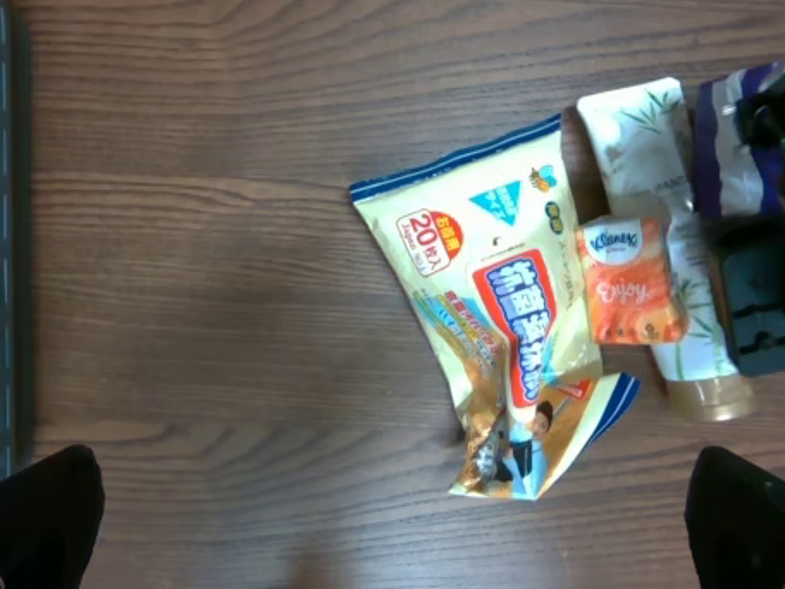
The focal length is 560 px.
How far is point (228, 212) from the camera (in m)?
0.360
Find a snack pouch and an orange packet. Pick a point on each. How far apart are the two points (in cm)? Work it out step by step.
Snack pouch: pixel (472, 216), depth ≈ 32.9 cm
Orange packet: pixel (636, 316), depth ≈ 32.0 cm
Gap across the image ≈ 10.9 cm
Depth gap = 32.9 - 32.0 = 0.9 cm
Distance = sqrt(gap across the image^2 + depth gap^2) = sqrt(10.9^2 + 0.9^2) = 10.9 cm
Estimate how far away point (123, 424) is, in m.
0.366
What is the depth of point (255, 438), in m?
0.369
